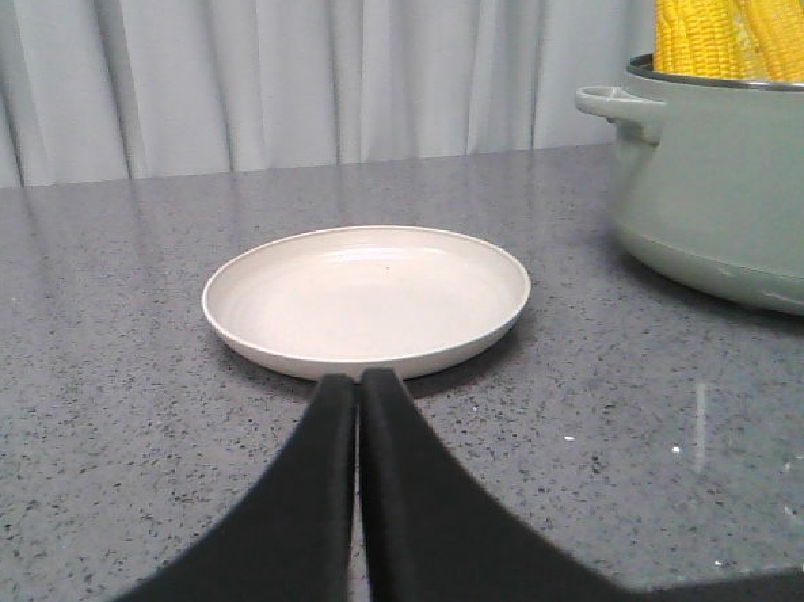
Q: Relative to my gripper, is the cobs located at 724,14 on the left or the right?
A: Right.
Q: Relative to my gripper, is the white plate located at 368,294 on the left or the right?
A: Right.
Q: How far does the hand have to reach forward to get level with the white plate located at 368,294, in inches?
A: Roughly 11.8 in.
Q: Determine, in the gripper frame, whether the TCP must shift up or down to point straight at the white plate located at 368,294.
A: Down.
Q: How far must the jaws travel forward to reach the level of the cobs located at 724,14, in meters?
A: Roughly 0.346 m.
